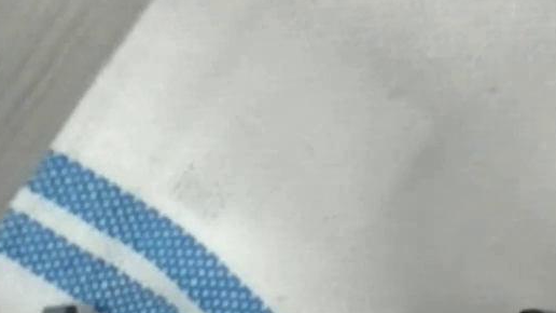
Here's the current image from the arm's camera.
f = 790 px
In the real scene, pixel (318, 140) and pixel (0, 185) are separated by 2.8 inches, point to point.
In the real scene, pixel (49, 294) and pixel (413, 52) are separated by 3.5 inches, point to point.
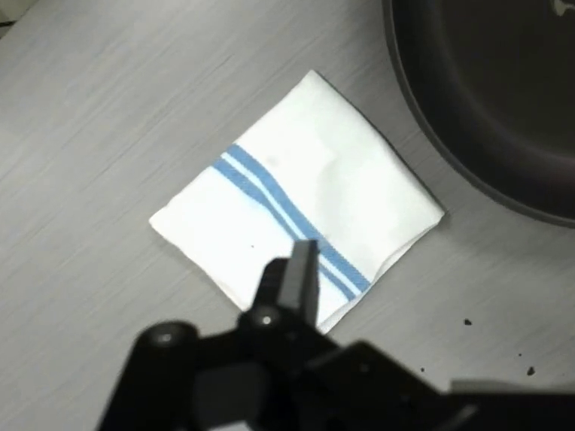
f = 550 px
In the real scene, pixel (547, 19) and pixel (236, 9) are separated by 8.2 inches, point to point.
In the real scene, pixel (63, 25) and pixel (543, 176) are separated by 13.6 inches, point to point.
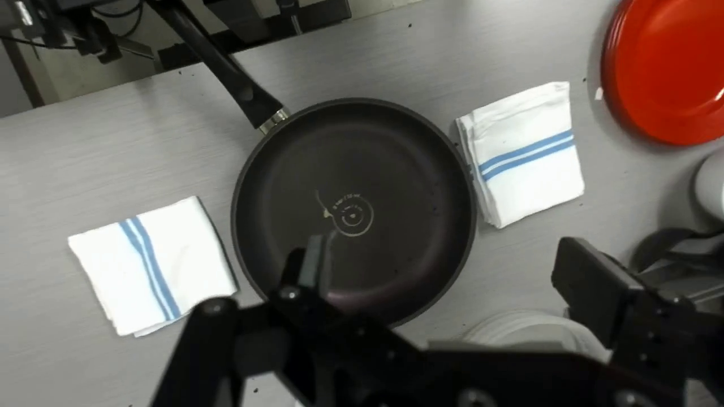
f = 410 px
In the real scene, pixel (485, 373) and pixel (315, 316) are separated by 1.6 inches, point to point.
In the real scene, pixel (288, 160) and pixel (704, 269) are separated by 24.2 inches, point to point.
